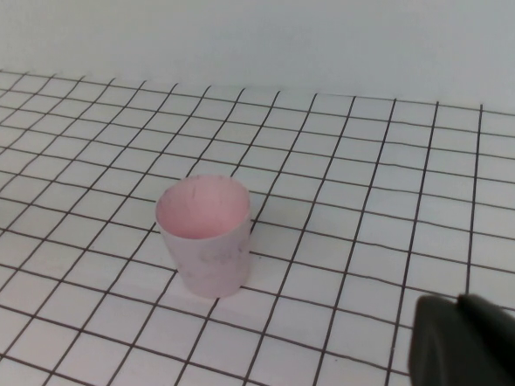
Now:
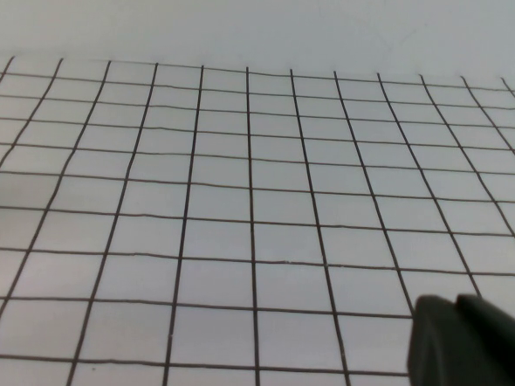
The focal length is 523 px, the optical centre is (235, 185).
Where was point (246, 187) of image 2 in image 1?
[467, 229]
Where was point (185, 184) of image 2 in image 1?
[412, 221]
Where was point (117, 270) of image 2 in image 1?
[354, 288]
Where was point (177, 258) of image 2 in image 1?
[401, 286]
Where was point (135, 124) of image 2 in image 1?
[372, 159]
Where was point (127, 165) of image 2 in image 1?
[364, 198]
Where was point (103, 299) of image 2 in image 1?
[343, 310]
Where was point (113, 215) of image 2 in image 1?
[352, 241]
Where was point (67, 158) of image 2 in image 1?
[318, 187]
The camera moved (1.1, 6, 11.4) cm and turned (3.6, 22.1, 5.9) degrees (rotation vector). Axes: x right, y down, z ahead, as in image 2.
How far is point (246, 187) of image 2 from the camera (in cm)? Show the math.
Same point in image 1: (467, 229)
Lens distortion: small
Corrected for the turn = (467, 229) rotated by (-3.6, -22.1, -5.9) degrees = (257, 245)
Parallax in y = 245 - 187 = 58 px
Pixels from centre = 245 - 185 = 60 px
Depth = (focal length * move down - pixels from centre * move ahead) / parallax = (523 * 6 - 60 * 11.4) / 58 = (3138 - 684) / 58 = 2454 / 58 = 42.3 cm
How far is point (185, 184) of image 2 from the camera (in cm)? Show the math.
Same point in image 1: (412, 221)
Lens distortion: small
Corrected for the turn = (412, 221) rotated by (-3.6, -22.1, -5.9) degrees = (209, 244)
Parallax in y = 244 - 184 = 60 px
Pixels from centre = 244 - 185 = 59 px
Depth = (focal length * move down - pixels from centre * move ahead) / parallax = (523 * 6 - 59 * 11.4) / 60 = (3138 - 672.6) / 60 = 2465.4 / 60 = 41.1 cm
